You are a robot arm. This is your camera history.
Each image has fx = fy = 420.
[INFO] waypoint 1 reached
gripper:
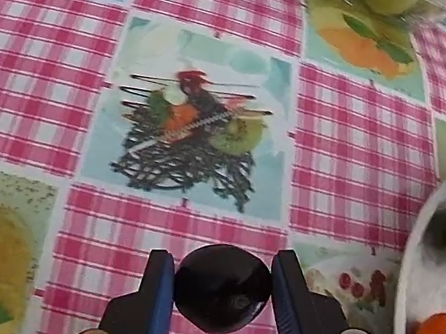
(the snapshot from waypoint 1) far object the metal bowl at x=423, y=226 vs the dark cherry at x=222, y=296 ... metal bowl
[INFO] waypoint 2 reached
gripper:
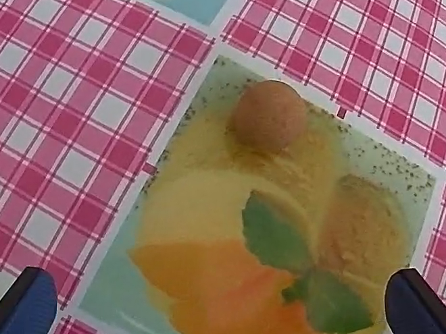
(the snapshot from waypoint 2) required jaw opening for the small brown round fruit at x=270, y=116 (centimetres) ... 2.8
